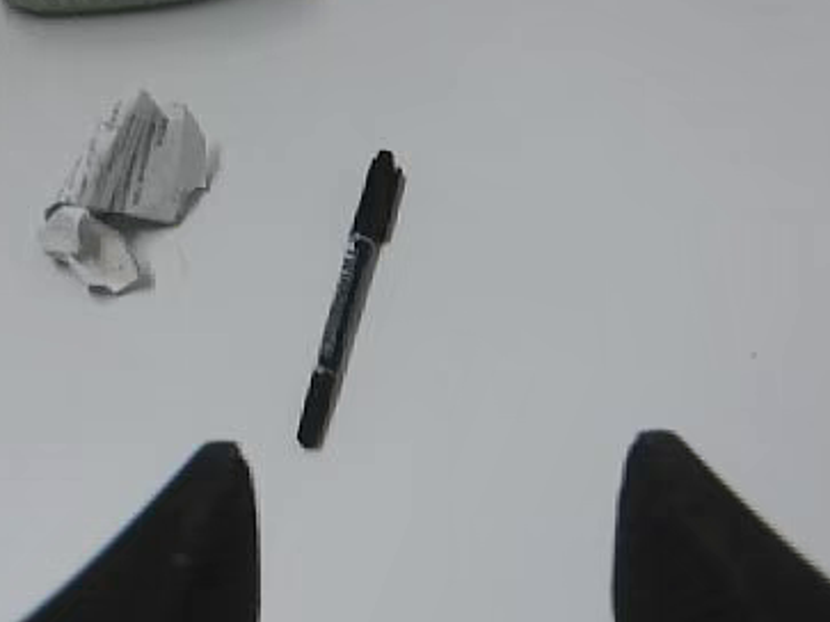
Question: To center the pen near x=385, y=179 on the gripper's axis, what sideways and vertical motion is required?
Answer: 17 millimetres to the left, then 72 millimetres down

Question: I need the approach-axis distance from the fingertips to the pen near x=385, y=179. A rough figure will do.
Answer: 328 millimetres

